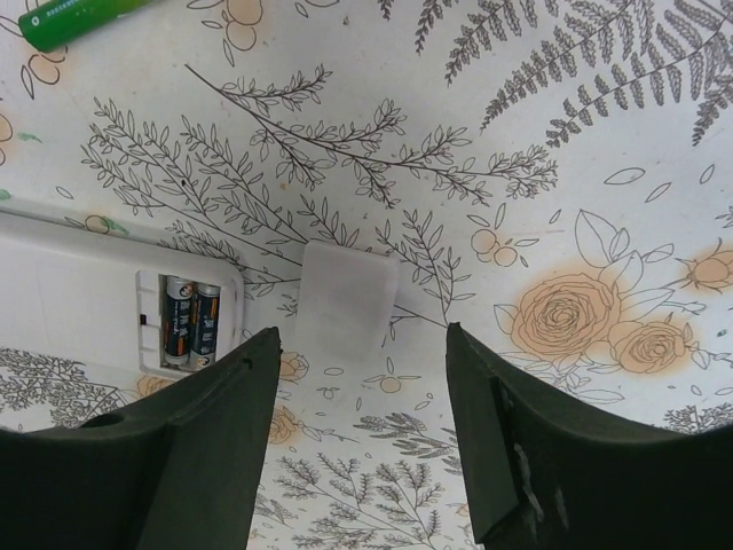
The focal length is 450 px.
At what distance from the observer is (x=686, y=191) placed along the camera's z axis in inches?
5.83

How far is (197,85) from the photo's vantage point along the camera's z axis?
0.449ft

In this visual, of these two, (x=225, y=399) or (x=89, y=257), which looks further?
(x=89, y=257)

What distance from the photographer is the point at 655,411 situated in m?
0.200

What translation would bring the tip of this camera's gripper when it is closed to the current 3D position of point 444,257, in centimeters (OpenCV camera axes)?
(3.0, -2.7, 1.5)

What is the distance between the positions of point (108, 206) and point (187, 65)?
0.195 ft

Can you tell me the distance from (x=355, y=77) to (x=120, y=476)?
0.120 meters

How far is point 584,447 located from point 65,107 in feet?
0.552

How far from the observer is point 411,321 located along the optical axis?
179mm

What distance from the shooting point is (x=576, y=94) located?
0.134 m

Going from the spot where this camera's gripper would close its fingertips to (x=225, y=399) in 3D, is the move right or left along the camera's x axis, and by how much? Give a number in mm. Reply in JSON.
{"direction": "left", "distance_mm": 27}

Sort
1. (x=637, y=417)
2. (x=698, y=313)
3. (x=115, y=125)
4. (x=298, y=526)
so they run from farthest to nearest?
1. (x=298, y=526)
2. (x=637, y=417)
3. (x=698, y=313)
4. (x=115, y=125)

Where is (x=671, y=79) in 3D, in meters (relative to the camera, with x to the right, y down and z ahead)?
(0.090, -0.059, 0.131)

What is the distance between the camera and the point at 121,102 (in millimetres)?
140

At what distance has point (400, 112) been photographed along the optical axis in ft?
0.456

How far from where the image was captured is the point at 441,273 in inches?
6.59

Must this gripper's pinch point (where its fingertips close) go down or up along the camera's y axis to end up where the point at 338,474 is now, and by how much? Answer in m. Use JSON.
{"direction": "down", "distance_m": 0.081}

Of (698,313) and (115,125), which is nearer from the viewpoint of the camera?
(115,125)

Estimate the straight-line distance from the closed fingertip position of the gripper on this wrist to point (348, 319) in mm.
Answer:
31

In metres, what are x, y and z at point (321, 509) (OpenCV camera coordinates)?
(-0.025, 0.127, 0.247)

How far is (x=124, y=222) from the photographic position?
16.2 cm

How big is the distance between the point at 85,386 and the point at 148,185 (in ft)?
0.364

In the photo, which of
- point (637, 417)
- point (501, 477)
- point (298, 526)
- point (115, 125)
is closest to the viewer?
point (501, 477)

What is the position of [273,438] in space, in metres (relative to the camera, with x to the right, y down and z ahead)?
(-0.046, 0.077, 0.218)

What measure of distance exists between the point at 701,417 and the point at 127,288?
246mm

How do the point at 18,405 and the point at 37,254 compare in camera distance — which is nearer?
the point at 37,254

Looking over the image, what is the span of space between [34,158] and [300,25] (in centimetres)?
10.2
